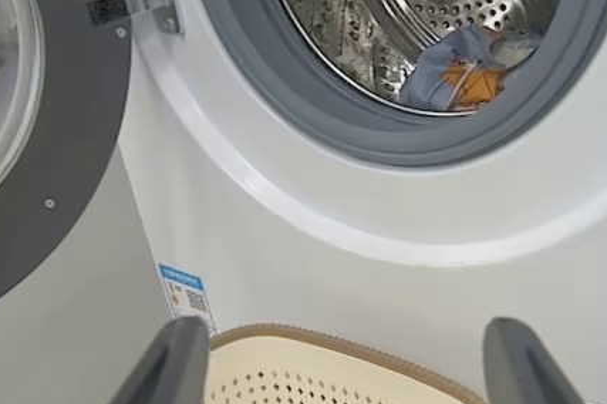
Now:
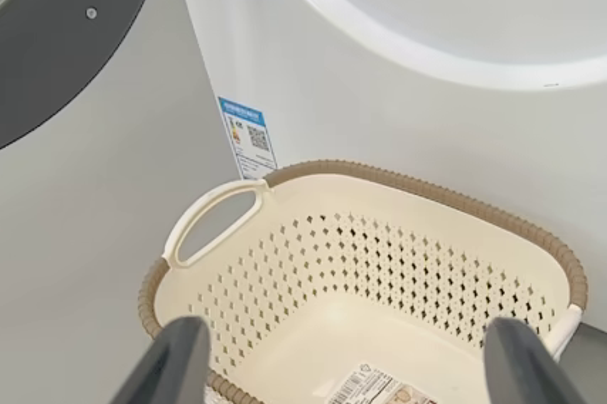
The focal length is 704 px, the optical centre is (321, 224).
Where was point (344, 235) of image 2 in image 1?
[281, 391]
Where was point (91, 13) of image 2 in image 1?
[50, 203]
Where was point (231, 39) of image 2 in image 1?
[173, 216]
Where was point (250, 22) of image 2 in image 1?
[192, 202]
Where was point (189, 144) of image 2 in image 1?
[126, 305]
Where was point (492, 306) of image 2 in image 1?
out of view
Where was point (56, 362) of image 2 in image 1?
out of view
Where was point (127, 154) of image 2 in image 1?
[64, 316]
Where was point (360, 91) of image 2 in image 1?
[293, 264]
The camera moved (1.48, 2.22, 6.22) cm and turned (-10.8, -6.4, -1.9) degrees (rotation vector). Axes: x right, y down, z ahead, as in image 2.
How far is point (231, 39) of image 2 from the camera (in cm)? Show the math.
Same point in image 1: (173, 216)
Lens distortion: small
Without the rotation = (173, 216) rotated by (10.8, 6.4, 1.9) degrees = (254, 79)
Disparity in y = 79 - 39 = 40 px
Pixels from centre = 79 - 224 = -145 px
Depth = (focal length · move down - pixels from centre · move ahead) / disparity = (704 · 2.22 - (-145) · 6.22) / 40 = (1562.88 - (-901.9)) / 40 = 2464.78 / 40 = 61.6 cm
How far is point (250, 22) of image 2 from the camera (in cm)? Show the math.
Same point in image 1: (192, 202)
Lens distortion: small
Without the rotation = (192, 202) rotated by (10.8, 6.4, 1.9) degrees = (273, 65)
Disparity in y = 65 - 22 = 43 px
Pixels from centre = 65 - 224 = -159 px
Depth = (focal length · move down - pixels from centre · move ahead) / disparity = (704 · 2.22 - (-159) · 6.22) / 43 = (1562.88 - (-988.98)) / 43 = 2551.86 / 43 = 59.3 cm
